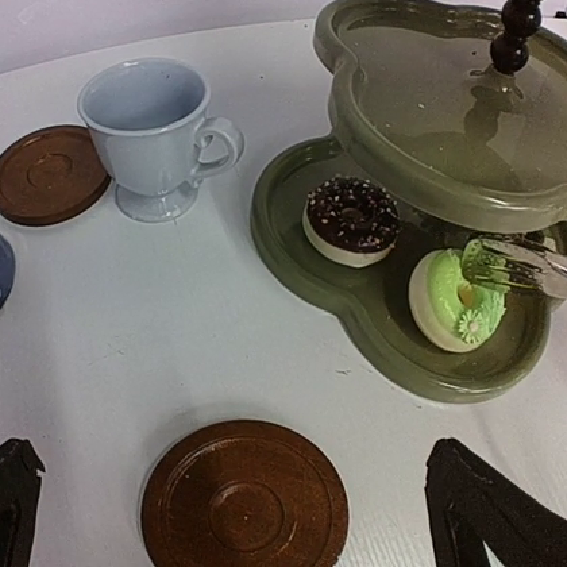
How far do I need to slide sideways to line up with the stand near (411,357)?
Right: 111 mm
How much reach is still needed along the approach axis to get level with the chocolate cake?
About 219 mm
How far are the gripper fingertips from the coaster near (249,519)?
About 153 mm
How much more forward travel do the fingers need to be level with the stand?
About 148 mm
left or right to line up w/ the chocolate cake?
Right
